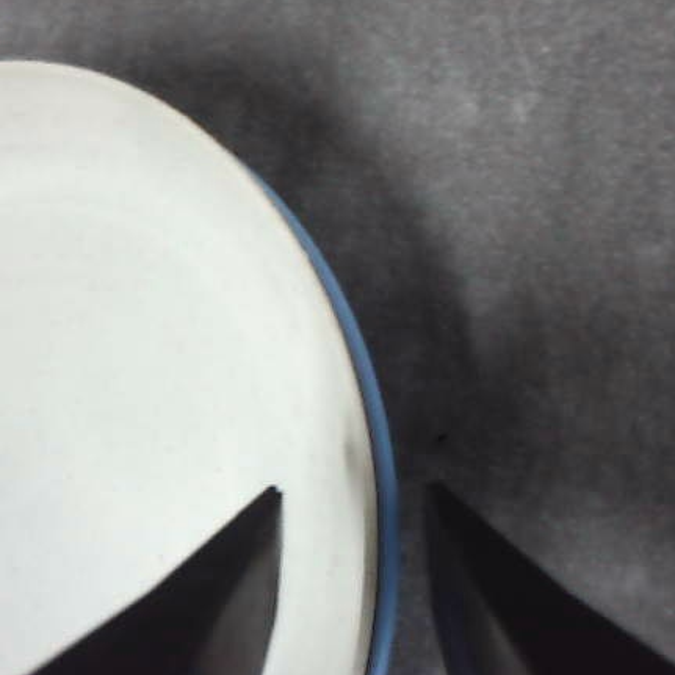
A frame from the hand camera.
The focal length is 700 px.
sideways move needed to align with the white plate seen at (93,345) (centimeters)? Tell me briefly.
About 6.3 cm to the left.
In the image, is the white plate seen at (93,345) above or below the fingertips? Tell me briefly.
The white plate seen at (93,345) appears above the fingertips in the image.
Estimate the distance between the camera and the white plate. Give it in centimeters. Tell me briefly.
About 17.1 cm.
